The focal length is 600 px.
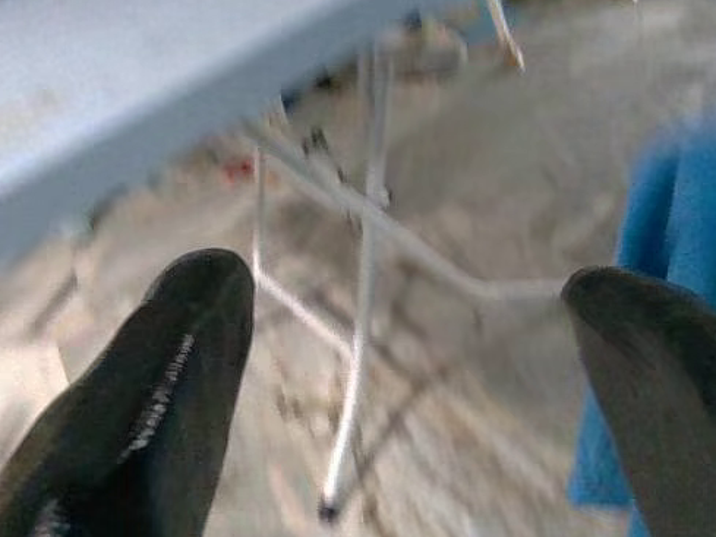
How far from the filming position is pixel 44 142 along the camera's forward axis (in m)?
0.399

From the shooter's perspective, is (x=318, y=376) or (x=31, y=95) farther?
(x=318, y=376)

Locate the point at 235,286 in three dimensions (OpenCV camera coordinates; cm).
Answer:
(-1.9, 0.3, 9.2)

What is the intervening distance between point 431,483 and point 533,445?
168 mm

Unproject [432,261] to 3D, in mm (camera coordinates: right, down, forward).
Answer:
(114, -11, 901)

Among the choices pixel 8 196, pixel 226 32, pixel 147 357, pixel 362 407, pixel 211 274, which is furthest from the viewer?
pixel 362 407

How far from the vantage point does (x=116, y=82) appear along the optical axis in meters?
0.445

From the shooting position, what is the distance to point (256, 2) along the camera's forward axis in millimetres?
496

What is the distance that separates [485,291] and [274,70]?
65.7 cm

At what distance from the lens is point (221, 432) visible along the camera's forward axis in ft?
0.291

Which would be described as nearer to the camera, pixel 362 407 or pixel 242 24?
pixel 242 24

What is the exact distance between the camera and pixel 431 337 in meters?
1.124

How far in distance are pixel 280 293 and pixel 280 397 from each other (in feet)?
0.640

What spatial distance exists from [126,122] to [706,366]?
0.397 m

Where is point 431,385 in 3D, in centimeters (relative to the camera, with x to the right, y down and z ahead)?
(12.9, 20.5, 104.5)

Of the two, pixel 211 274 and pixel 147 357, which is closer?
pixel 147 357

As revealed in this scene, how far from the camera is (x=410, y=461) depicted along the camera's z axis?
956 mm

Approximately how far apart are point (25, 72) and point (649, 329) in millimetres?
593

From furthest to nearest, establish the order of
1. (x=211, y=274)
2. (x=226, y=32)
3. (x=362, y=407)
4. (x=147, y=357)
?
(x=362, y=407) → (x=226, y=32) → (x=211, y=274) → (x=147, y=357)

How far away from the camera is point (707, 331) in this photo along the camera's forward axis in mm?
71

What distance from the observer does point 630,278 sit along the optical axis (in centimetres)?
9.1

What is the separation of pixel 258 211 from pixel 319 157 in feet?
0.769

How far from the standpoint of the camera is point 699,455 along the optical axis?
0.218 feet
